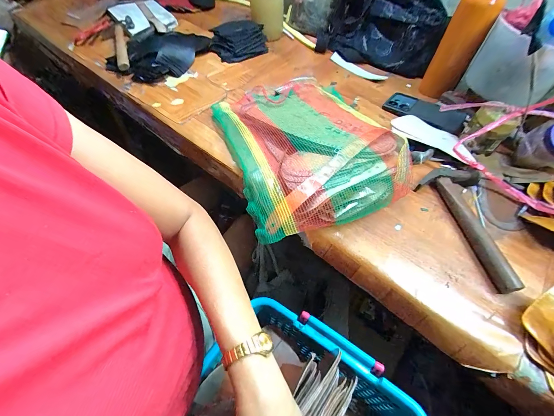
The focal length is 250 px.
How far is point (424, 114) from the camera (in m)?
0.550
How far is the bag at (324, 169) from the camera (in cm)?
45.9
